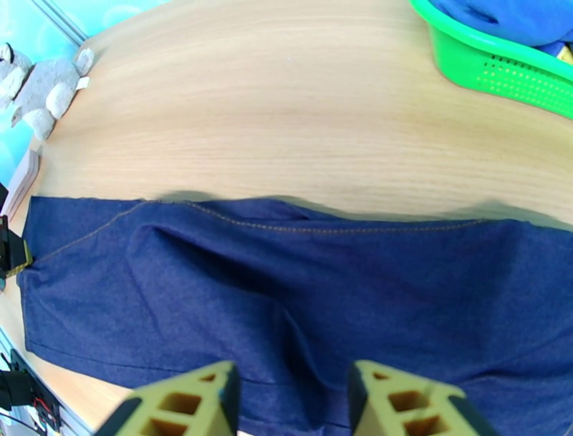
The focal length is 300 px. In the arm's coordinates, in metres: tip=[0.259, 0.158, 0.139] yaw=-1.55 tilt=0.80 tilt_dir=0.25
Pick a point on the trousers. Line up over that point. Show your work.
Trousers: at (287, 287)
Where the gripper would land: (335, 343)
Offset right in the image ≈ -0.034 m
Offset up in the image ≈ 0.041 m
Image right, in the arm's axes = (cos(yaw), sin(yaw)) = (cos(-1.55), sin(-1.55)) = (0.021, -1.000)
Image up, in the arm's axes = (-sin(yaw), cos(yaw)) = (1.000, 0.021)
Move = offset right × image right + offset up × image up = -0.034 × (0.021, -1.000) + 0.041 × (1.000, 0.021) = (0.040, 0.035) m
Target = tip + move = (0.259, 0.158) + (0.040, 0.035) = (0.299, 0.193) m
Length of the move = √(0.040² + 0.035²) = 0.053 m
Lined up to begin with (within 0.02 m)? 0.053 ≥ 0.02, so no
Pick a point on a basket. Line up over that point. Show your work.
Basket: at (502, 69)
Where the gripper would land: (335, 343)
Offset right in the image ≈ 0.161 m
Offset up in the image ≈ 0.195 m
Image right, in the arm's axes = (cos(yaw), sin(yaw)) = (cos(-1.55), sin(-1.55)) = (0.021, -1.000)
Image up, in the arm's axes = (-sin(yaw), cos(yaw)) = (1.000, 0.021)
Move = offset right × image right + offset up × image up = 0.161 × (0.021, -1.000) + 0.195 × (1.000, 0.021) = (0.198, -0.157) m
Target = tip + move = (0.259, 0.158) + (0.198, -0.157) = (0.457, 0.001) m
Length of the move = √(0.198² + (-0.157)²) = 0.253 m
Lined up to begin with (within 0.02 m)? 0.253 ≥ 0.02, so no
